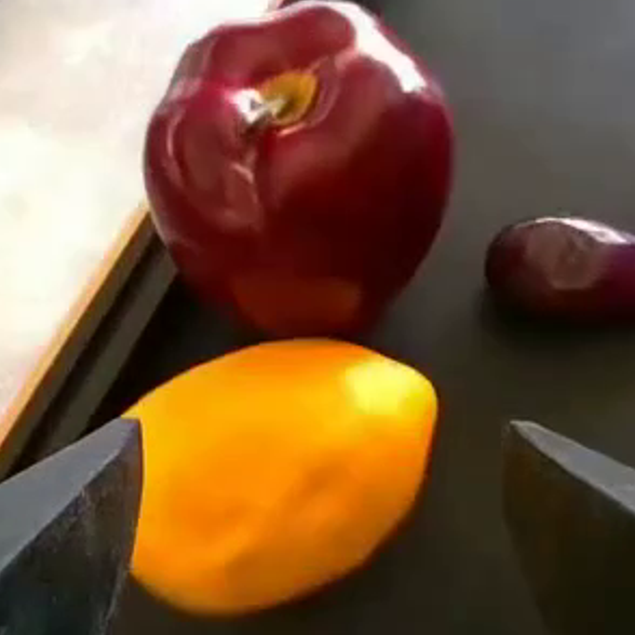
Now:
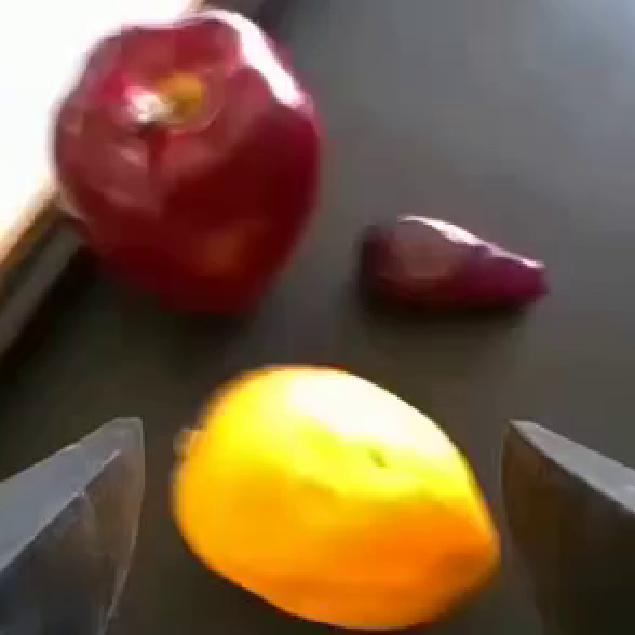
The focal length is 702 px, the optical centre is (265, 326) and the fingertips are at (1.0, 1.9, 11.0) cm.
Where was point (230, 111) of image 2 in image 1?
[345, 104]
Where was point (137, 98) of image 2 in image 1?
[237, 99]
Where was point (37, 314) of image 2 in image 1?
[135, 350]
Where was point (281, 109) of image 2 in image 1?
[406, 99]
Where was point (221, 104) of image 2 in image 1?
[334, 98]
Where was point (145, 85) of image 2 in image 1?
[247, 85]
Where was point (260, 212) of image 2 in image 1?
[380, 216]
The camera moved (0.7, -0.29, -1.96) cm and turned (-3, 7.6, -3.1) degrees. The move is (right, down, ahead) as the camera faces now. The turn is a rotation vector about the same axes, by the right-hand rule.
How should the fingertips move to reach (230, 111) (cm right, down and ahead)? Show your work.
Match in image 1: (345, 104)
Lens distortion: small
With the camera's turn undone = (345, 104) rotated by (3, -7.6, 3.1) degrees = (265, 67)
Shift in y = 67 - 111 = -44 px
Pixels from centre = 67 - 326 = -259 px
Depth = (focal length * move down - pixels from centre * move ahead) / shift = (702 * (-0.29) - (-259) * (-1.96)) / (-44) = (-203.58 - 507.64) / (-44) = -711.22 / (-44) = 16.2 cm
Right of the camera = (x - centre x) * depth / focal length = (230 - 265) * 16.2 / 702 = -0.8 cm
Down from the camera = (y - centre y) * depth / focal length = (111 - 326) * 16.2 / 702 = -5.0 cm
From the fingertips = (right, down, depth) - fingertips = (-0.8, -5.0, 16.2) - (1.0, 1.9, 11.0) = (-1.8, -6.9, 5.2) cm
Between the fingers? no
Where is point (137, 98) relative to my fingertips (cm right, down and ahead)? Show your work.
Match in image 1: (237, 99)
Lens distortion: small
With the camera's turn undone = (237, 99) rotated by (3, -7.6, 3.1) degrees = (155, 51)
Shift in y = 51 - 98 = -47 px
Pixels from centre = 51 - 326 = -275 px
Depth = (focal length * move down - pixels from centre * move ahead) / shift = (702 * (-0.29) - (-275) * (-1.96)) / (-47) = (-203.58 - 539) / (-47) = -742.58 / (-47) = 15.8 cm
Right of the camera = (x - centre x) * depth / focal length = (137 - 265) * 15.8 / 702 = -2.9 cm
Down from the camera = (y - centre y) * depth / focal length = (98 - 326) * 15.8 / 702 = -5.1 cm
From the fingertips = (right, down, depth) - fingertips = (-2.9, -5.1, 15.8) - (1.0, 1.9, 11.0) = (-3.9, -7.0, 4.8) cm
Between the fingers? no
